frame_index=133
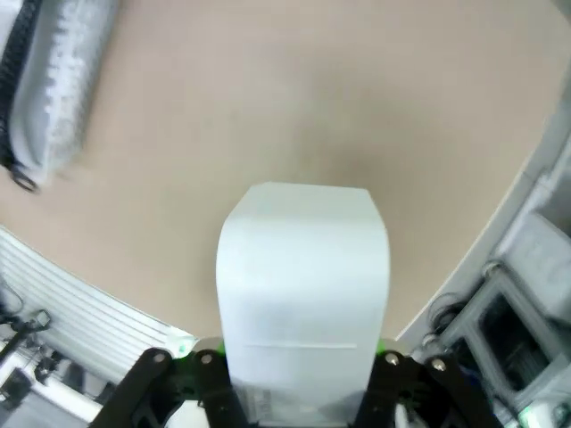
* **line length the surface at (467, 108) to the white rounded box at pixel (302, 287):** 275 mm
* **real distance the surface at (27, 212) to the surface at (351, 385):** 522 mm
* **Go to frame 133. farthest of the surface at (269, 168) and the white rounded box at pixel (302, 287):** the surface at (269, 168)
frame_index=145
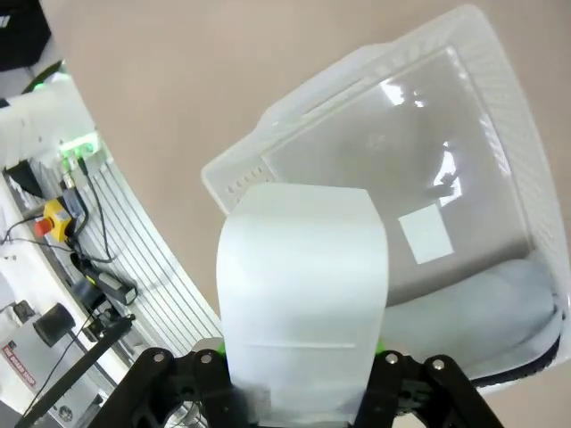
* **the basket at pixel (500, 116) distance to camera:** 190 mm
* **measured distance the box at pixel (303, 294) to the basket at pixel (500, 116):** 212 mm
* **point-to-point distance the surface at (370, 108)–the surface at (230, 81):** 128 mm
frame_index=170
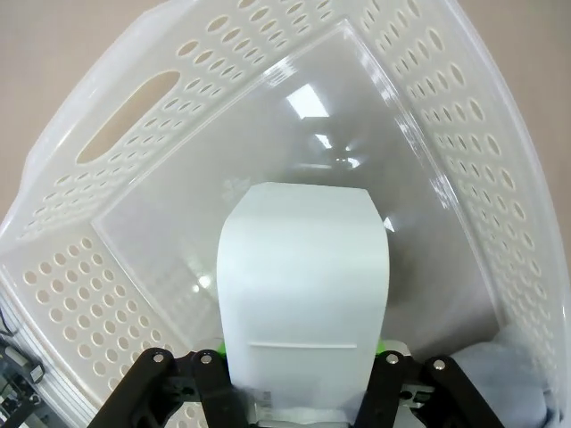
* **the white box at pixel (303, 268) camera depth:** 77 mm
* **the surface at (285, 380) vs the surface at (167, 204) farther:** the surface at (167, 204)
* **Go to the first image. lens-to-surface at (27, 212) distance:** 398 mm
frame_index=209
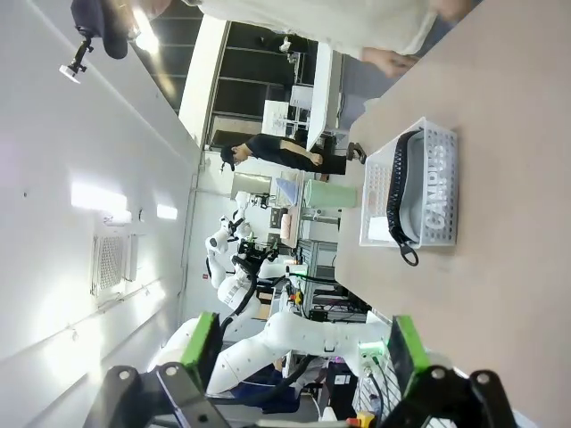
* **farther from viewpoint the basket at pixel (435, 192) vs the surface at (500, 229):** the basket at pixel (435, 192)
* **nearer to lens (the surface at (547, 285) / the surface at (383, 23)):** the surface at (547, 285)
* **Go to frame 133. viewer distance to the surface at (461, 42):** 231 mm
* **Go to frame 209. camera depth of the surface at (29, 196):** 2361 mm
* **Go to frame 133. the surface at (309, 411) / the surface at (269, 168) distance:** 249 mm
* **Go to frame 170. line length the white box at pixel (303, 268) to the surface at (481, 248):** 112 mm
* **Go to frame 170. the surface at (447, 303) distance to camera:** 152 mm
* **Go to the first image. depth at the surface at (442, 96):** 257 mm
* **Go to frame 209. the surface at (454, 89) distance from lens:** 545 mm
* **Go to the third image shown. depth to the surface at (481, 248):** 139 mm
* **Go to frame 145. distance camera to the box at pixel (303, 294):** 79 mm
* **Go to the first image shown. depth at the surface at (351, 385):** 91 mm
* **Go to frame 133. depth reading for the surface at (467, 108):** 256 mm
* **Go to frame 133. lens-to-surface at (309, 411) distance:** 96 mm
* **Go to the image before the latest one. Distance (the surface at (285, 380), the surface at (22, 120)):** 274 mm
